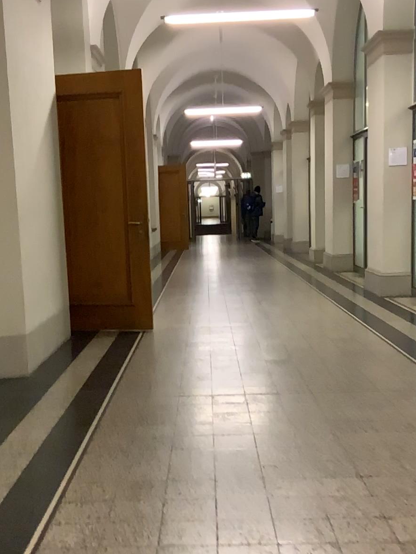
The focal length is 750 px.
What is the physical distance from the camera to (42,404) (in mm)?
4288

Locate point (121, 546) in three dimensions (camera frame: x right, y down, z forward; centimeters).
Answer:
(-29, 90, 248)

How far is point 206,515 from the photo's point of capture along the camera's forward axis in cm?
273

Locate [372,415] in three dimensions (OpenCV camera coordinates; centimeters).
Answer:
(86, 73, 394)

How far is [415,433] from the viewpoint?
3.62 m

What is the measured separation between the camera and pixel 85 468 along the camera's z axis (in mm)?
3240

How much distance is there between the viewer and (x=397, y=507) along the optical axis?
8.99ft

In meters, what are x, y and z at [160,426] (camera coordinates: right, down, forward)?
(-0.25, 0.76, 3.82)

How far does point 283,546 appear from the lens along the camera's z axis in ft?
8.05

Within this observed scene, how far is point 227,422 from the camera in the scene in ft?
12.7

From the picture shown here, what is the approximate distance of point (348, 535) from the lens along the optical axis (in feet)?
8.26

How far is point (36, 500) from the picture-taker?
2882 mm
